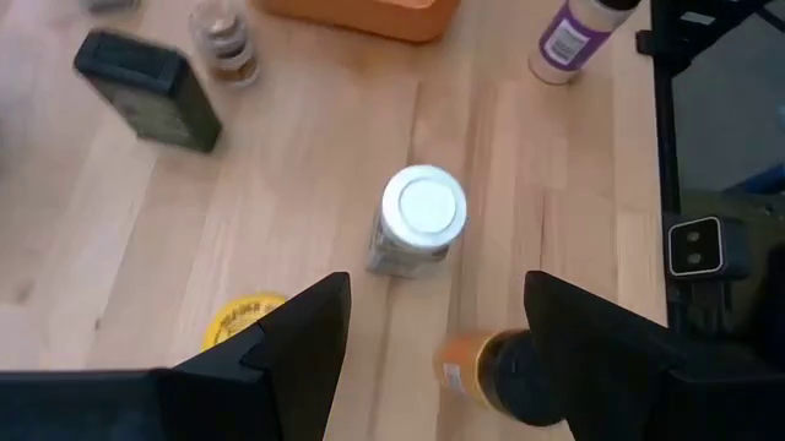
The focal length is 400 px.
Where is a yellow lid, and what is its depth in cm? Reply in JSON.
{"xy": [249, 308], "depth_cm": 17.6}
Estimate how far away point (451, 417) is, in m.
0.277
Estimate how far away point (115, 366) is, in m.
0.254
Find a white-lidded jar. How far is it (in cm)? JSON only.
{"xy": [421, 216], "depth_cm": 20.0}
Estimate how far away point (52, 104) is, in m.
0.292
